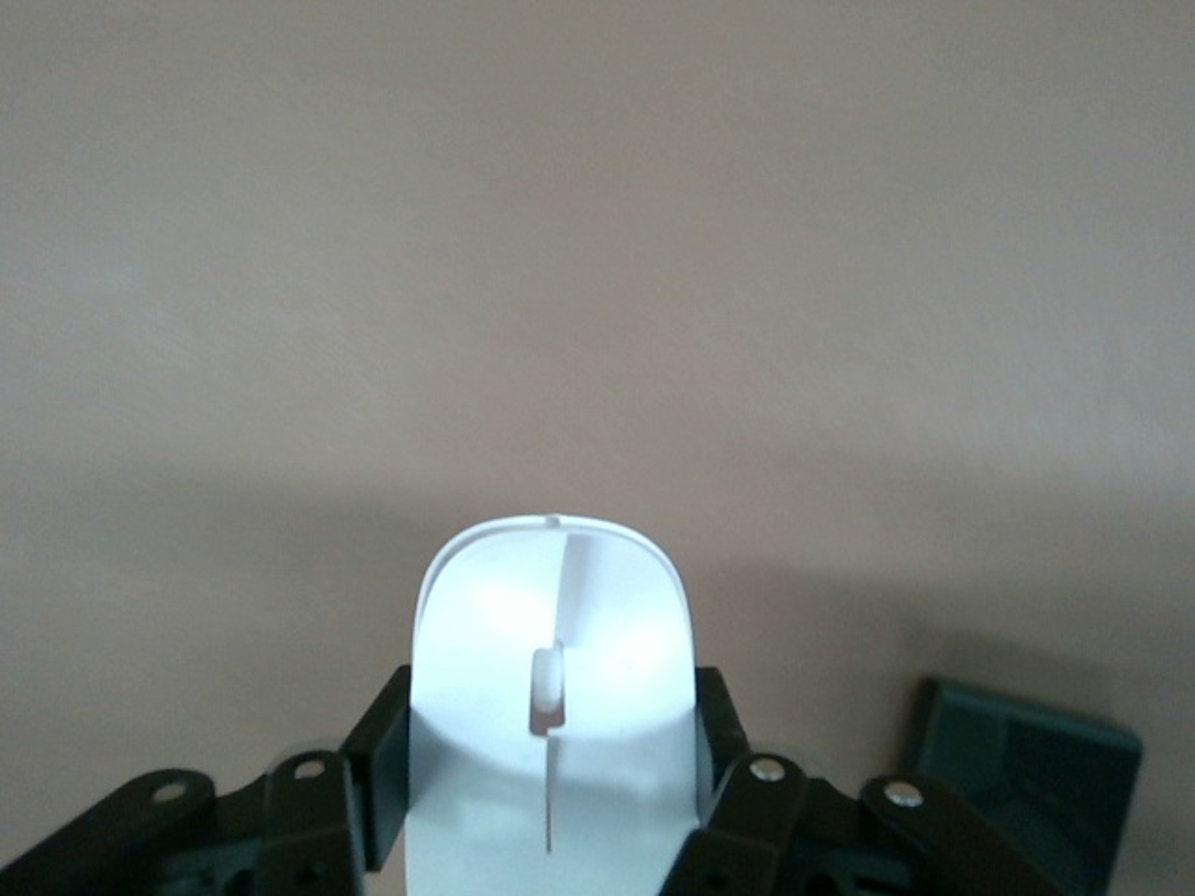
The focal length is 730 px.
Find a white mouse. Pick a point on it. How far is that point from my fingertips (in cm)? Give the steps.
Where the fingertips would meet: at (558, 729), depth ≈ 16.4 cm
White mouse: at (553, 738), depth ≈ 13.0 cm
Forward = object depth − fingertip depth = 13.0 − 16.4 = -3.4 cm
Right of the fingertips ≈ 0.1 cm
Down from the fingertips ≈ -1.1 cm
Straight-line distance = √(forward² + right² + down²) = √((-3.4)² + 0.1² + (-1.1)²) = 3.6 cm
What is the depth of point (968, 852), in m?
0.09
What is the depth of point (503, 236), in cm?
27.3
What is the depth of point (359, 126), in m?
0.28
